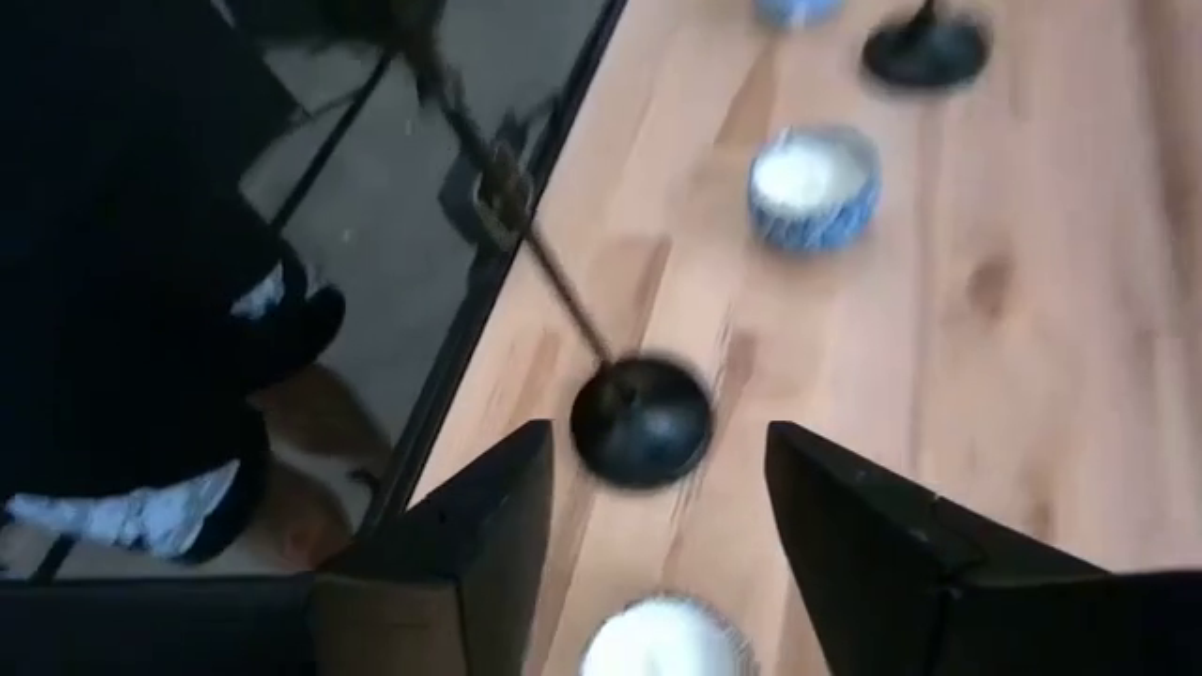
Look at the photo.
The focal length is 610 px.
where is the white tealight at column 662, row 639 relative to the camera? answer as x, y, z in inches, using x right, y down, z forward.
(0.7, 4.1, 8.3)
